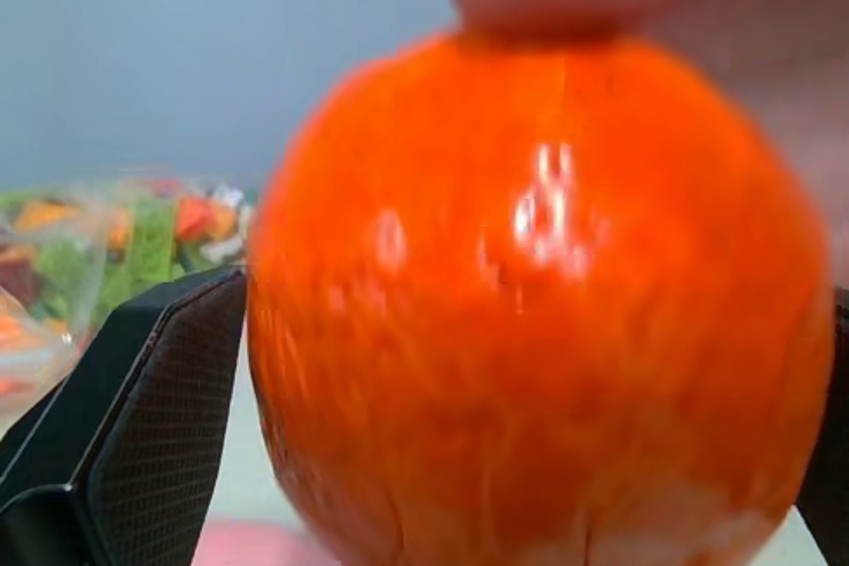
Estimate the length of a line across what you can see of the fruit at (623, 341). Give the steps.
True span ≈ 6.2 cm
Opposite edges: (249, 333), (832, 346)
Span in the image = √((832 - 249)² + (346 - 333)²) = 583 px
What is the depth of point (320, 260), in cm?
6.9
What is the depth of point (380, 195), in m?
0.07
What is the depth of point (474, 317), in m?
0.06
